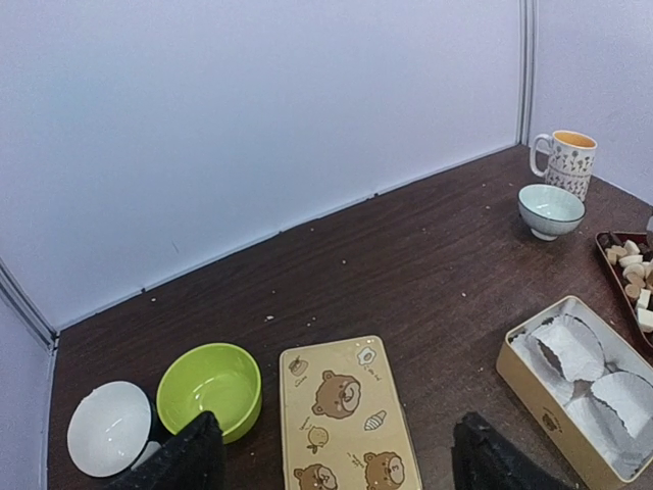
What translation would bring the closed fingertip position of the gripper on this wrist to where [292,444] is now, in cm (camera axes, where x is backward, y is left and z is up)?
(-19.3, 4.2, -12.3)

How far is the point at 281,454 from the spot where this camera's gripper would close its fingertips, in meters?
0.246

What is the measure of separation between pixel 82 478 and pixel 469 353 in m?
0.472

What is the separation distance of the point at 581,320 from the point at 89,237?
2.285 feet

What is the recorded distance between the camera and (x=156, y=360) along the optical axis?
0.399 meters

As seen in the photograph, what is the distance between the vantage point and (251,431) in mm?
313

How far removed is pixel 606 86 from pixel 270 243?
79.9 centimetres

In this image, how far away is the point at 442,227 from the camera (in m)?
0.541

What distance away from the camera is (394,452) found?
0.267 meters

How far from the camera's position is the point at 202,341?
16.50 inches

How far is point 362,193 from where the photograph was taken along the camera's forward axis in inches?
26.32

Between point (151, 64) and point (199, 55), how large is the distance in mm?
72

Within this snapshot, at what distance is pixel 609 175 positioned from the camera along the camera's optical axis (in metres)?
0.627

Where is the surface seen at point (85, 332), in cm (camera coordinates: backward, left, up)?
(-45.4, 41.4, -12.6)

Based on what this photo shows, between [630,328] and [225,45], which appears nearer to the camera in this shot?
[630,328]

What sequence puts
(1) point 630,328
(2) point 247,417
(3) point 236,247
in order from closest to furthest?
(2) point 247,417 → (1) point 630,328 → (3) point 236,247

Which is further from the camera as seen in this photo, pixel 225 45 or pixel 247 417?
pixel 225 45

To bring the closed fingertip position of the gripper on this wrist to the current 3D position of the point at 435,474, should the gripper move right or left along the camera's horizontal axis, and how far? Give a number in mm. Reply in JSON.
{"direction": "right", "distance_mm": 87}

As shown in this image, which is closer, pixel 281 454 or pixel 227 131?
pixel 281 454

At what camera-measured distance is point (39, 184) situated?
1.242 feet

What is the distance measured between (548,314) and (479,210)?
275 millimetres

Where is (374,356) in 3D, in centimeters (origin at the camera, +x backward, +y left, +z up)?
(-35.4, -4.1, -10.7)

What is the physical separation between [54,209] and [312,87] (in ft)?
1.517

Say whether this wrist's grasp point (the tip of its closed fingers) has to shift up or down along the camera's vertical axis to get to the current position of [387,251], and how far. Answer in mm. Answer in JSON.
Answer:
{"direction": "up", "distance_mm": 59}

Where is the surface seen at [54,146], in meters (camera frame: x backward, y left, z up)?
(-0.369, 0.411, 0.160)

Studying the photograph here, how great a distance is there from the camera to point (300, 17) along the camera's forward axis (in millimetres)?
450

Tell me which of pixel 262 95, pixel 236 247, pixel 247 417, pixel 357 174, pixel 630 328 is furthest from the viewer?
pixel 357 174
